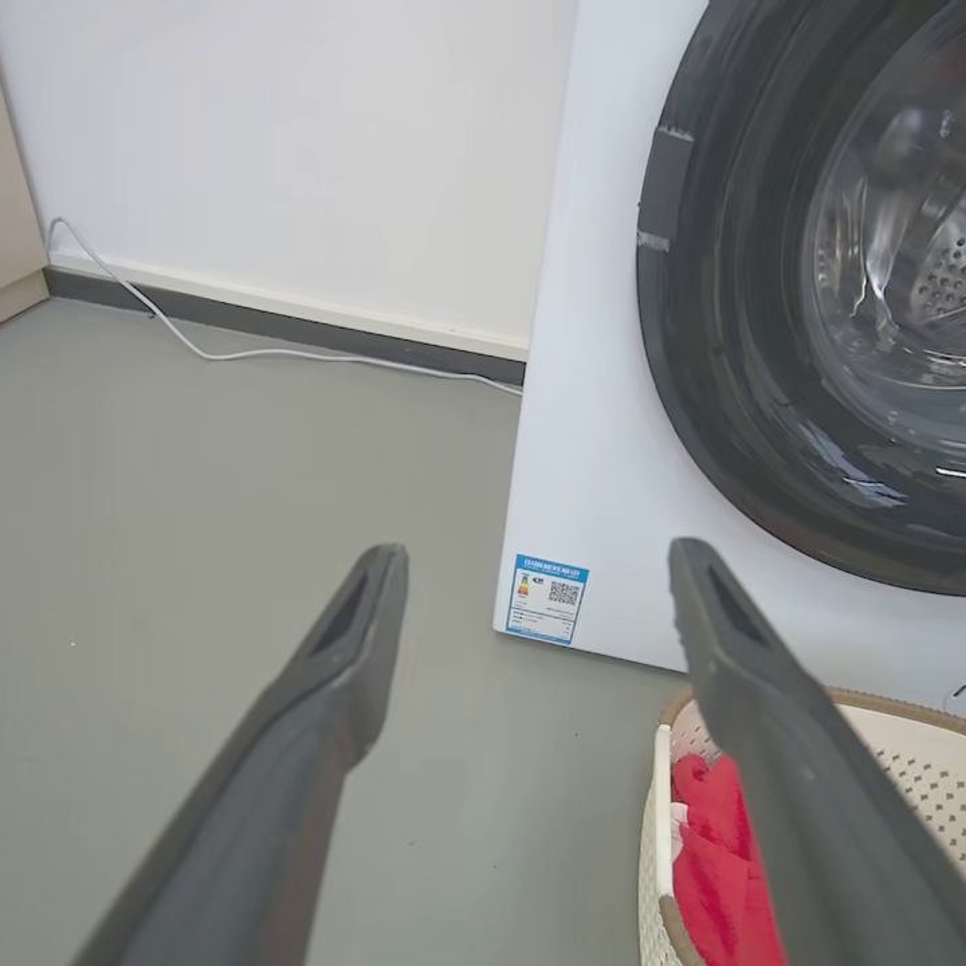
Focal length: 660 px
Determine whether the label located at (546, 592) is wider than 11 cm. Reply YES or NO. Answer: NO
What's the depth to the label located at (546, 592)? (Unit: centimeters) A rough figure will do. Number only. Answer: 61
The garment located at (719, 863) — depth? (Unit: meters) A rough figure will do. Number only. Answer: 0.41
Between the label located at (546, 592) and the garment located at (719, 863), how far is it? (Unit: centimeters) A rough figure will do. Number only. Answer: 26
